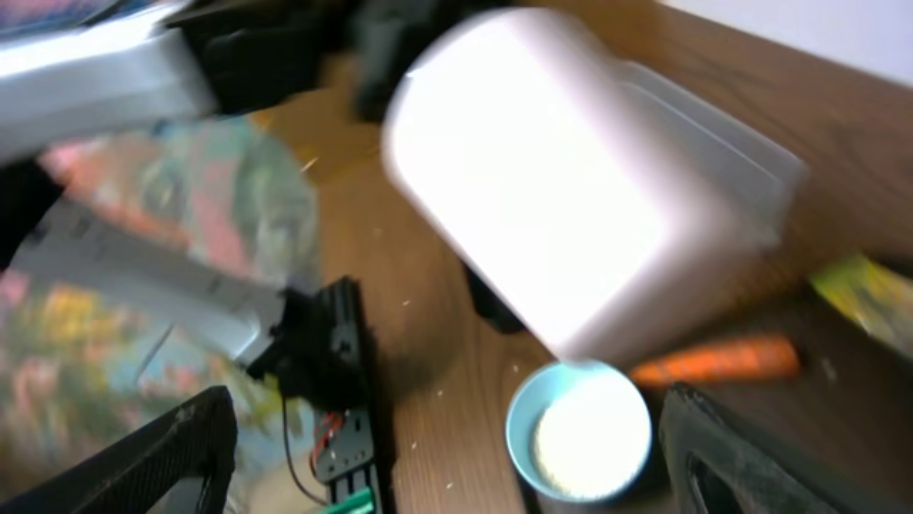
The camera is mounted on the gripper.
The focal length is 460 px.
Do your fingertips sit left of the carrot located at (x=759, y=357)? -> Yes
quick one: does the carrot located at (x=759, y=357) move right or left to get to the blue cup located at (x=559, y=377)? -> Left
Does pushing the gripper 40cm ahead make its fingertips undershoot the blue cup located at (x=559, y=377)? -> No
